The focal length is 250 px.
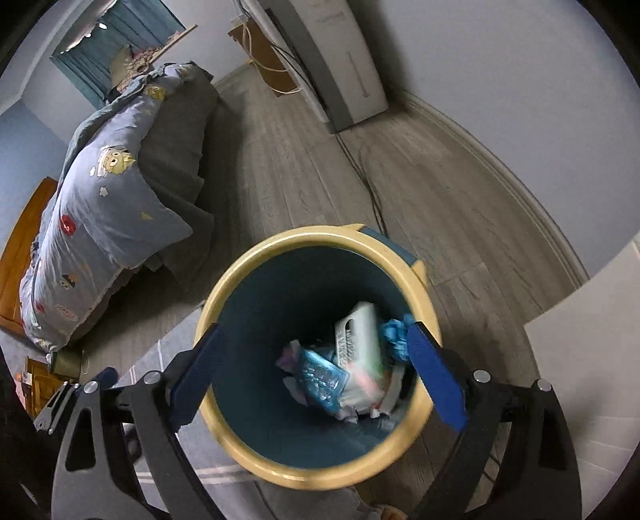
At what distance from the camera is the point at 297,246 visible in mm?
262

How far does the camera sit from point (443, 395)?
7.2 centimetres

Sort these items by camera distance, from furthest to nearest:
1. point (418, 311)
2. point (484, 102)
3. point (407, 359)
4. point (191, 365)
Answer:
point (484, 102), point (407, 359), point (418, 311), point (191, 365)

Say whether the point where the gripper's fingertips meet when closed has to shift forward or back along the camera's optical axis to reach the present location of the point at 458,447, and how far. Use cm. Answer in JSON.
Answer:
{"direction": "back", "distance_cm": 8.8}

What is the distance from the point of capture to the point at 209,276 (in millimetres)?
700

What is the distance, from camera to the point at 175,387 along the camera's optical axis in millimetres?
66

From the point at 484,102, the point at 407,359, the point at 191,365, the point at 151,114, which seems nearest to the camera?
the point at 191,365

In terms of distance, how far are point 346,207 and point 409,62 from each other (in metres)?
0.457

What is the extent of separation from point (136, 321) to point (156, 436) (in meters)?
1.062

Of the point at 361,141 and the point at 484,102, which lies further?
the point at 361,141

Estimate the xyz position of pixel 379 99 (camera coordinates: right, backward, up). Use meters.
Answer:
(0.206, -0.663, 0.537)

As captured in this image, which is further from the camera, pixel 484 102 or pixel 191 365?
pixel 484 102

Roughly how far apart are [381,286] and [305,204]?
1.463ft

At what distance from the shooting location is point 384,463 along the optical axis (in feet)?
0.433

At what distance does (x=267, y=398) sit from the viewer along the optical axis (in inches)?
12.00

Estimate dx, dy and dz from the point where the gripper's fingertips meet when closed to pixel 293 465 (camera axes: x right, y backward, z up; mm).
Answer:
(-22, -41, -151)

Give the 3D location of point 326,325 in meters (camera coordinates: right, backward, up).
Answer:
(0.017, -0.408, -0.107)

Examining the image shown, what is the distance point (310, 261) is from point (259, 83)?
1.865 metres

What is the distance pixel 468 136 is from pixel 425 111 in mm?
182

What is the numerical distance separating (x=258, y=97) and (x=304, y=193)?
1.098 metres

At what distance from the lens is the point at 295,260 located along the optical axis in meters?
0.280

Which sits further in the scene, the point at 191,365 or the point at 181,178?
the point at 181,178

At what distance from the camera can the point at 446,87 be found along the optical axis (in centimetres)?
40.2

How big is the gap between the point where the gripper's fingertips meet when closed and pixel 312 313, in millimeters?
248

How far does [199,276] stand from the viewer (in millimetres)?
721

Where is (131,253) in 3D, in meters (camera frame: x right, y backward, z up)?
(-0.499, -0.525, 0.022)

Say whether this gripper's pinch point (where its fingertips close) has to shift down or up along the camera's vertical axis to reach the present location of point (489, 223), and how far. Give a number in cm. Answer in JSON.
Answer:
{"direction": "up", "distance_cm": 11.7}
